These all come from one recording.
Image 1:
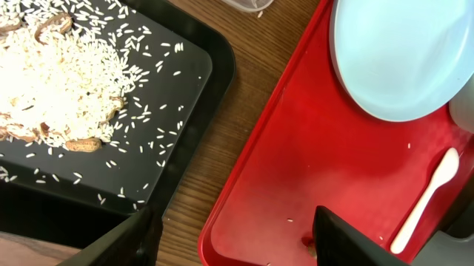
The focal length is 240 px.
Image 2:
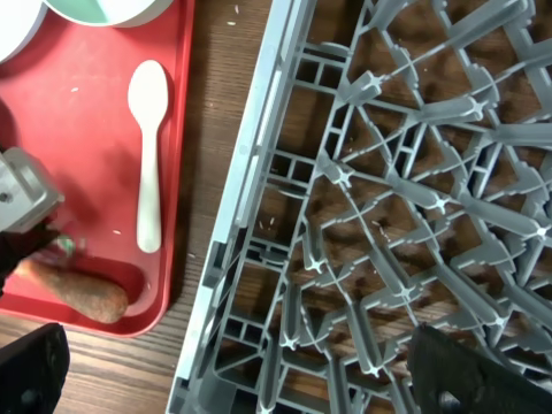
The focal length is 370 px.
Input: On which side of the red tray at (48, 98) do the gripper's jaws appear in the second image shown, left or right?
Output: right
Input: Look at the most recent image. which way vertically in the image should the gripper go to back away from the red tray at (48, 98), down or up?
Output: down
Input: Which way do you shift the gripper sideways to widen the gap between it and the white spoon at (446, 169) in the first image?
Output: left
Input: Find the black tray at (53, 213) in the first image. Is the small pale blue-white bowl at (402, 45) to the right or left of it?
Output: right
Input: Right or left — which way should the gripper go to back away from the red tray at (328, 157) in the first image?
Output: left
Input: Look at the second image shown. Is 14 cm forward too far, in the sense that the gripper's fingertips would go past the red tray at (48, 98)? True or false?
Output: false
